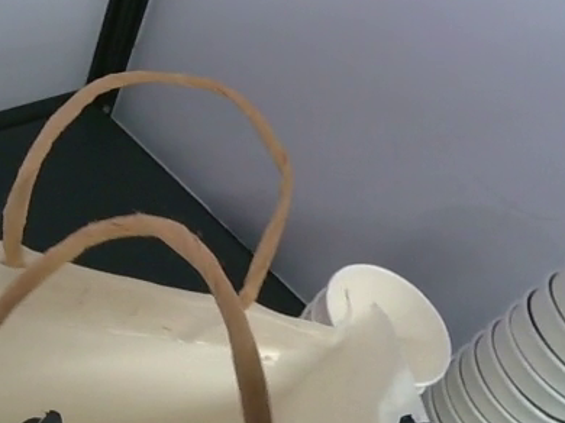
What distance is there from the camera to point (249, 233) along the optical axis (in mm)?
653

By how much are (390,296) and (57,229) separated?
30.9 centimetres

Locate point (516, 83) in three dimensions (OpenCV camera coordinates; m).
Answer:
(0.176, -0.096, 0.456)

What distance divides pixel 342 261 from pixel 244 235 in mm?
125

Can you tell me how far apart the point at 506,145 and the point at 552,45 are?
79 millimetres

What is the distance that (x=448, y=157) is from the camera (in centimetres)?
50.2

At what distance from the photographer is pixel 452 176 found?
506 mm

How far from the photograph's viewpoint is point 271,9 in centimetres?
54.3

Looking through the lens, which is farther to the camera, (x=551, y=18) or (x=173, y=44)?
(x=173, y=44)

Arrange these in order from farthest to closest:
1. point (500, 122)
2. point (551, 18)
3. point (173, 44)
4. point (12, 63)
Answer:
point (173, 44) > point (12, 63) > point (500, 122) > point (551, 18)

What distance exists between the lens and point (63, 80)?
2.074 ft

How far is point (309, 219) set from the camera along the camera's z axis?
601 millimetres

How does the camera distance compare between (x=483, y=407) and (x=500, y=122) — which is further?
(x=500, y=122)

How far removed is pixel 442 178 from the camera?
51.1cm

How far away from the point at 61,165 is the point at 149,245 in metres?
0.125

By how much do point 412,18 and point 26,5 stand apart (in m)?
0.344

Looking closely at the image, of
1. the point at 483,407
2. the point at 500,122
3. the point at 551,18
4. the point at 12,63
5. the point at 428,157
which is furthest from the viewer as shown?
the point at 12,63

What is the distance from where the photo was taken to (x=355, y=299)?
34.9 centimetres

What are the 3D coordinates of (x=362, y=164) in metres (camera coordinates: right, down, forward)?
(0.074, -0.043, 0.547)

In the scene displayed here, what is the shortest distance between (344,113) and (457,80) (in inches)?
4.12

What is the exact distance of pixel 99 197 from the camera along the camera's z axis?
55.6 cm

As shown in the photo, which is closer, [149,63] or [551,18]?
[551,18]

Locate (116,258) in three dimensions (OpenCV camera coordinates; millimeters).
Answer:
(-154, 44, 513)
